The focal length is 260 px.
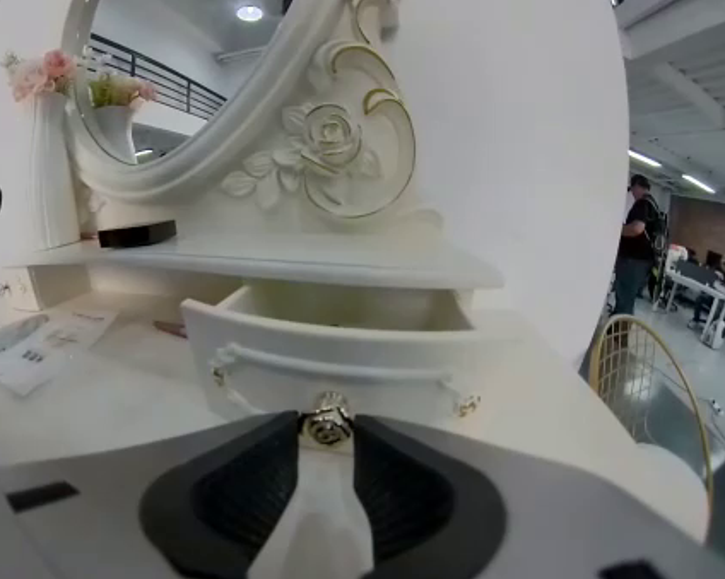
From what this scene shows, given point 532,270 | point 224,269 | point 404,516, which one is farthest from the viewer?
point 532,270

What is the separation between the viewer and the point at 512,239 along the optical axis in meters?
0.278

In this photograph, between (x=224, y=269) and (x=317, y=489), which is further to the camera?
(x=224, y=269)

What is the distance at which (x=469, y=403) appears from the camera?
121mm

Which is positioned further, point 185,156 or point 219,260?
point 185,156

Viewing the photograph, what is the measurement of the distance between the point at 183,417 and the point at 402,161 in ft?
0.923

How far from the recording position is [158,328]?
0.732 feet

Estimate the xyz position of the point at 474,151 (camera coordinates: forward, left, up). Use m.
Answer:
(0.247, -0.120, 0.145)

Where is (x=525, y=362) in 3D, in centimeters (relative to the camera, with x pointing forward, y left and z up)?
(22.2, -15.6, -6.8)

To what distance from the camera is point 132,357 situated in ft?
0.575

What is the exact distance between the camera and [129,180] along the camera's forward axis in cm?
24.6

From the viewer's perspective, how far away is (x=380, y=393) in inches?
4.51

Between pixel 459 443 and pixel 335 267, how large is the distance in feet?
0.340

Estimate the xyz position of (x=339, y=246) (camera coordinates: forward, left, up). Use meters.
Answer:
(0.203, 0.018, 0.034)

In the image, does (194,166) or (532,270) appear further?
(532,270)

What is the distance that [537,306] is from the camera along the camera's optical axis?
305 millimetres

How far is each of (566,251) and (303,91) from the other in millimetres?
356

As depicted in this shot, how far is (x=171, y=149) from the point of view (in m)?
0.243

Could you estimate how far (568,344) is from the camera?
0.326 meters

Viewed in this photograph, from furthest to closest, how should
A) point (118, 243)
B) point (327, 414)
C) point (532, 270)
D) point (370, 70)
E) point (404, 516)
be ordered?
point (532, 270), point (370, 70), point (118, 243), point (327, 414), point (404, 516)

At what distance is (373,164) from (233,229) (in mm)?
178

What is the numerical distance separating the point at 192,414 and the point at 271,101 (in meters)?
0.288

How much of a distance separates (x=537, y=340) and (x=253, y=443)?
0.300 meters
